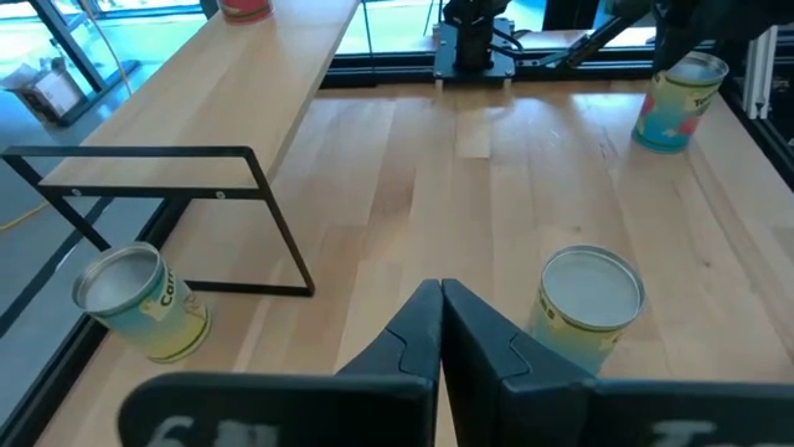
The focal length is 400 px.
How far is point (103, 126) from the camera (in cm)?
37.8
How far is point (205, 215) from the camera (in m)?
0.500
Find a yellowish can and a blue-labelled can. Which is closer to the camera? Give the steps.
Yellowish can: pixel (591, 292), depth ≈ 27.8 cm
Blue-labelled can: pixel (685, 86), depth ≈ 44.5 cm
Comparison: 27.8 < 44.5
Closer: yellowish can
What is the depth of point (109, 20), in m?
3.322
